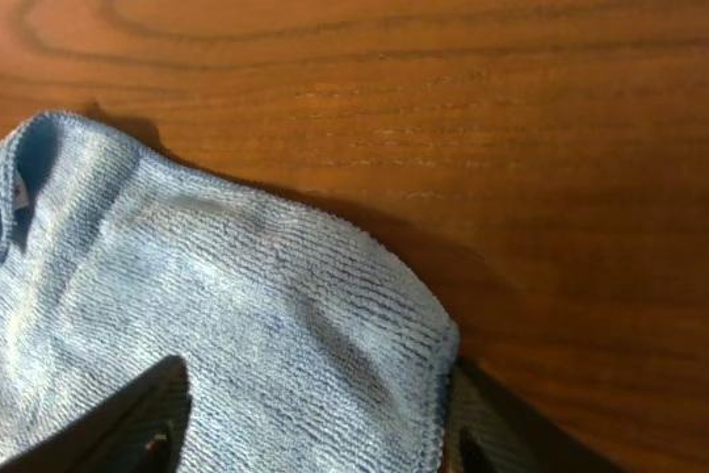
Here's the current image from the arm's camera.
the cloth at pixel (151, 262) L/R of the gripper: Left
end effector advance needed to reach the cloth: 65 mm
